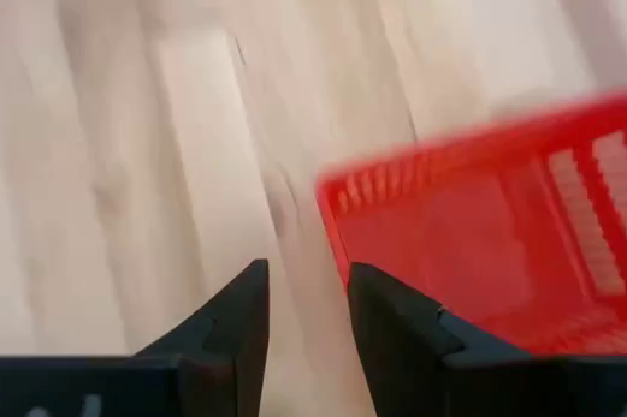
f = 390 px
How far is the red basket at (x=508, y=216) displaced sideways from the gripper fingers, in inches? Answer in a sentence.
To line the gripper up with the red basket at (x=508, y=216), it needs to move 4.8 inches right.
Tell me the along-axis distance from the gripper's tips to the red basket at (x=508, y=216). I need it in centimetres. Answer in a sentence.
To be level with the red basket at (x=508, y=216), the gripper must still advance 11.1 centimetres.
